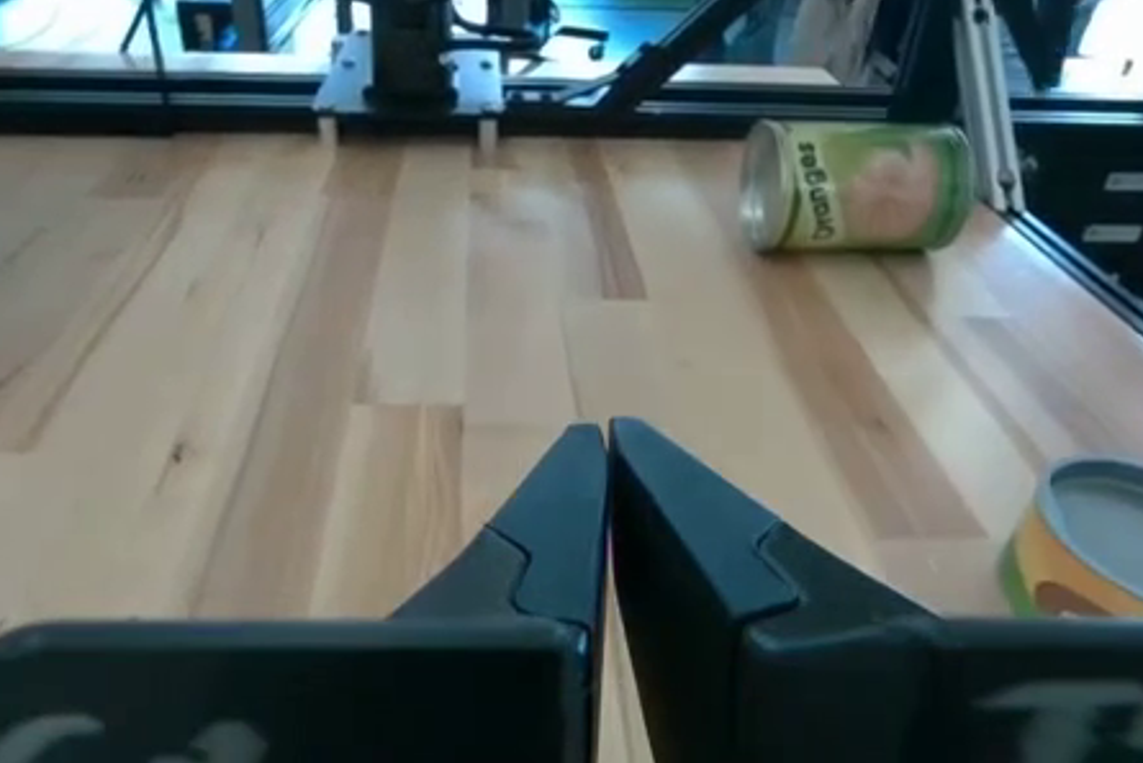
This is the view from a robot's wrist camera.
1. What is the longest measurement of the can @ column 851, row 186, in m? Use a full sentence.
At its longest, the can @ column 851, row 186 measures roughly 0.115m.
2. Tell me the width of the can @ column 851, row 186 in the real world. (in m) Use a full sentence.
To grasp the can @ column 851, row 186, the gripper must open about 0.062m.
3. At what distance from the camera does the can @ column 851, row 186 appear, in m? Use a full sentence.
The can @ column 851, row 186 sits 0.410m from the camera.
